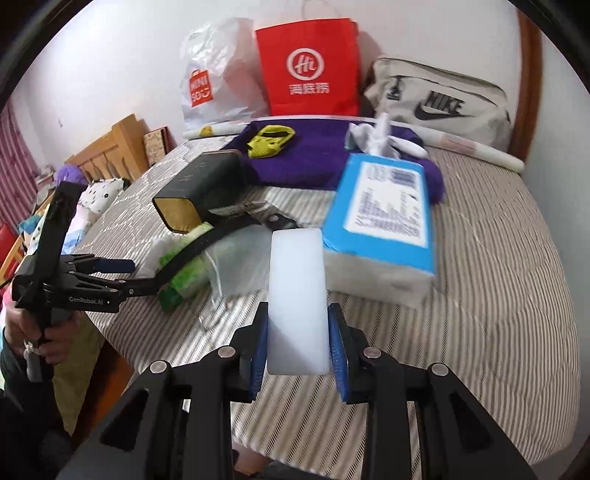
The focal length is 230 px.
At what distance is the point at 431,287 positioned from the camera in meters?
0.189

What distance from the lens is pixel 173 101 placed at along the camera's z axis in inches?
25.30

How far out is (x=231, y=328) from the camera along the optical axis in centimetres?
18.8

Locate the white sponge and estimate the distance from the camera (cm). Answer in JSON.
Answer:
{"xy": [298, 295], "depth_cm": 10.6}

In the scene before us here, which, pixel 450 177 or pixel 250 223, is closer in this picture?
pixel 250 223

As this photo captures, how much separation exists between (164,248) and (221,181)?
0.116m

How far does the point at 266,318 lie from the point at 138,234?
12.55 inches

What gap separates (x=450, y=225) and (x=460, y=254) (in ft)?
0.155

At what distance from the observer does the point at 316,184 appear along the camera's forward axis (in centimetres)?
29.8

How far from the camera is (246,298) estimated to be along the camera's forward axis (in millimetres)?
207

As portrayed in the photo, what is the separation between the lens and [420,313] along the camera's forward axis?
0.574ft

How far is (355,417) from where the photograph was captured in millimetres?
130

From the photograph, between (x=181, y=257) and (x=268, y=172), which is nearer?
(x=181, y=257)

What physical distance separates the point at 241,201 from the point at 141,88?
35.90 inches

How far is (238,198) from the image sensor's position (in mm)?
311

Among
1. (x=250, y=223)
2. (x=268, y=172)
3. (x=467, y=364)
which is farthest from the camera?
(x=268, y=172)

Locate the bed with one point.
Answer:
(497, 295)

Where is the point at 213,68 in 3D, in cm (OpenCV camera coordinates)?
(-21.3, -45.0, 39.3)

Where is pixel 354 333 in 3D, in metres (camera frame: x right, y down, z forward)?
(0.024, 0.035, 0.091)
